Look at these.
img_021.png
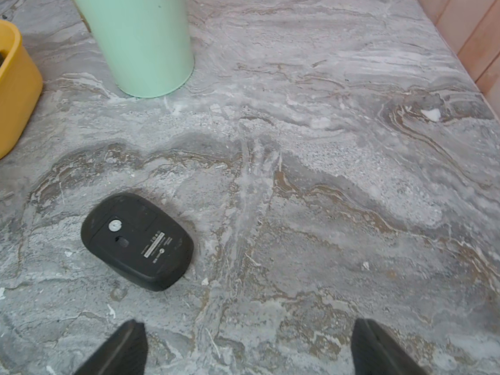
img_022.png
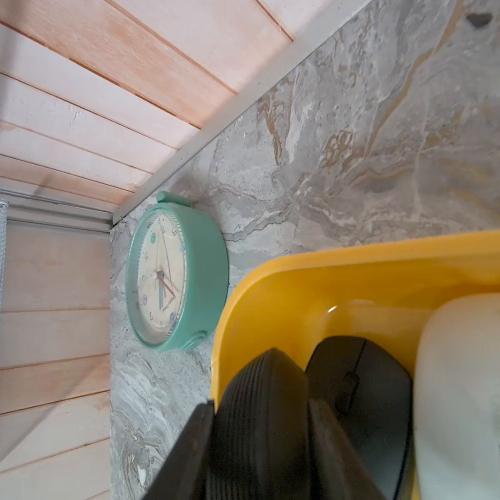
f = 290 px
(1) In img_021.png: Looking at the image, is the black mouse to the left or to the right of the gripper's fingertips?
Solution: left
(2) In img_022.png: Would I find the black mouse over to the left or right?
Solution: right
